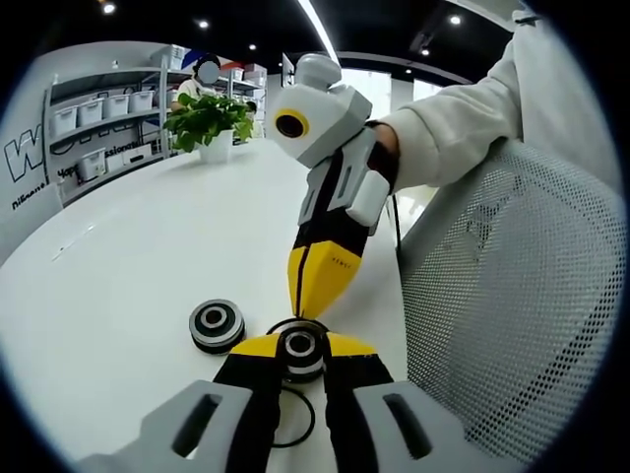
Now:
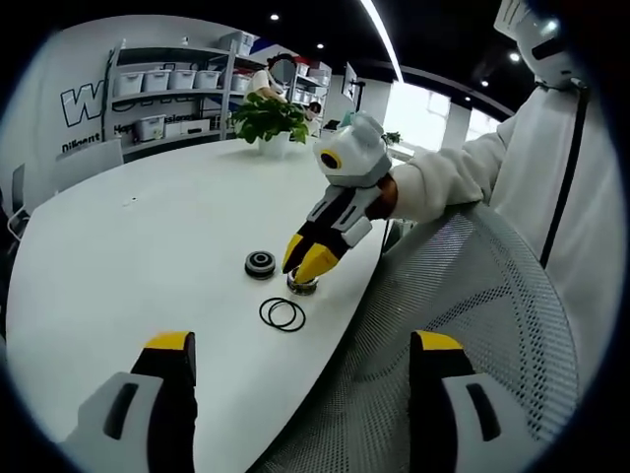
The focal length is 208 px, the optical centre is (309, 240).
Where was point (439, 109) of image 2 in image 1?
[381, 88]
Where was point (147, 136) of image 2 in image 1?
[90, 175]
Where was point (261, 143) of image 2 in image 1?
[201, 150]
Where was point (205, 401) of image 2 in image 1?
out of view
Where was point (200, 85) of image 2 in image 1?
[135, 108]
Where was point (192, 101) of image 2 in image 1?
[131, 129]
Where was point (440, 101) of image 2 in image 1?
[380, 80]
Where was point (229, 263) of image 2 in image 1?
[169, 332]
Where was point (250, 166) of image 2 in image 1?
[191, 176]
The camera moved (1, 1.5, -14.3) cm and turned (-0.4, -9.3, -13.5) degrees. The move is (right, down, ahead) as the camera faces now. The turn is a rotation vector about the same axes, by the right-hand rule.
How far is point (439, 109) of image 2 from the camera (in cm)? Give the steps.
Same point in image 1: (381, 88)
Lens distortion: too large to triangulate
Estimated depth ≈ 387.5 cm
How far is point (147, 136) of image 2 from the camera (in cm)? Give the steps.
Same point in image 1: (90, 175)
Lens distortion: too large to triangulate
Estimated depth ≈ 151.7 cm
